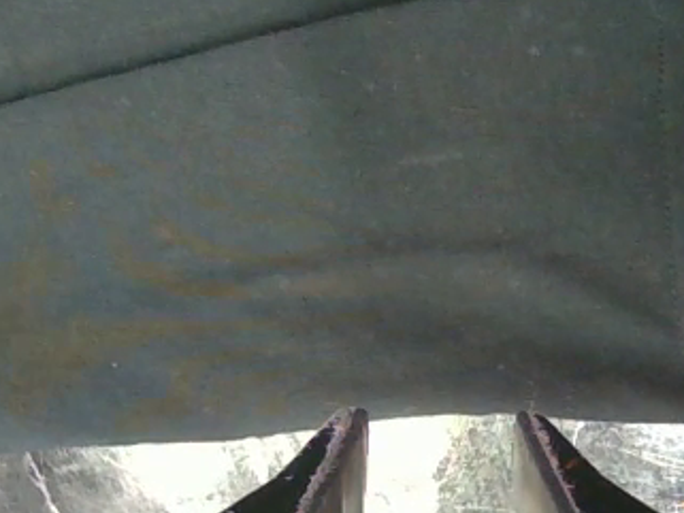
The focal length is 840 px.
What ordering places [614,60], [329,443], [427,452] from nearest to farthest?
[329,443]
[614,60]
[427,452]

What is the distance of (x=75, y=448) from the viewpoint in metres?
0.261

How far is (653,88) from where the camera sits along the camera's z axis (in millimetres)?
181

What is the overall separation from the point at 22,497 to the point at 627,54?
0.229m

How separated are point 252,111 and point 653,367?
11.8cm

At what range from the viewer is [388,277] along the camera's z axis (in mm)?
215

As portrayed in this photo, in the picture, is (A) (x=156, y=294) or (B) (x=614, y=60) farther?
(A) (x=156, y=294)

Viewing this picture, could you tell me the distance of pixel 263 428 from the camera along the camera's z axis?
241 millimetres

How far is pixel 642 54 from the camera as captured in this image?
7.07 inches

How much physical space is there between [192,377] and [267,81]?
87 mm

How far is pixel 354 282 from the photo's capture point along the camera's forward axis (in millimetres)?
218

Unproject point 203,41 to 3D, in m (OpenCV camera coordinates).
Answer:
(-0.033, -0.051, 0.211)

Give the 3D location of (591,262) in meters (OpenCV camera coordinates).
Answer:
(0.060, 0.001, 0.197)

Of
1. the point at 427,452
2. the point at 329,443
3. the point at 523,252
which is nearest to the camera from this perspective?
the point at 329,443

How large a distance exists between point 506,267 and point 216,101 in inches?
3.24

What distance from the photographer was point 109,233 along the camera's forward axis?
9.27 inches

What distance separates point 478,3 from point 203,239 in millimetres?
93

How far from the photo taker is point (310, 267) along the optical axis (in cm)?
22.1

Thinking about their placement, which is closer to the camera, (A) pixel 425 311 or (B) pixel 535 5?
(B) pixel 535 5

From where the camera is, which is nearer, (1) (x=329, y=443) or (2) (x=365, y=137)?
(1) (x=329, y=443)

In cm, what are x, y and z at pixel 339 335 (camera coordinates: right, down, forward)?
(0.0, 2.1, 22.5)

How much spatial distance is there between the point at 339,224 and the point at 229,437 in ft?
0.247

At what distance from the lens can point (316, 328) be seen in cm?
22.6
